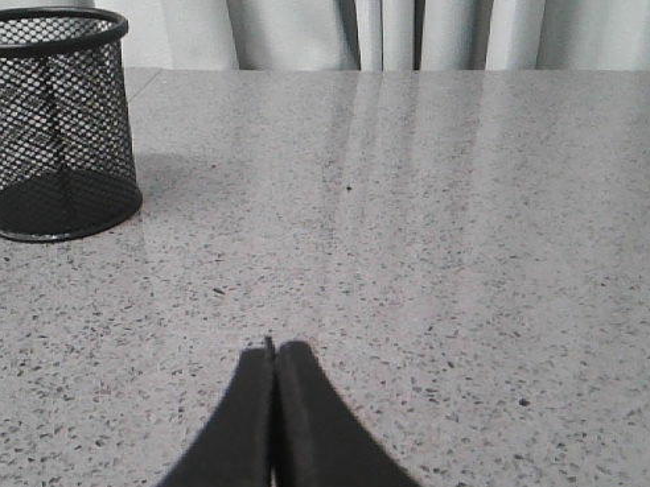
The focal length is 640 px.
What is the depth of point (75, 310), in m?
0.269
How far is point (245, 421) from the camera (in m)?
0.086
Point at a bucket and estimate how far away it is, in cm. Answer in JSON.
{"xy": [45, 122], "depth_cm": 29.9}
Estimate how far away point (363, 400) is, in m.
0.219
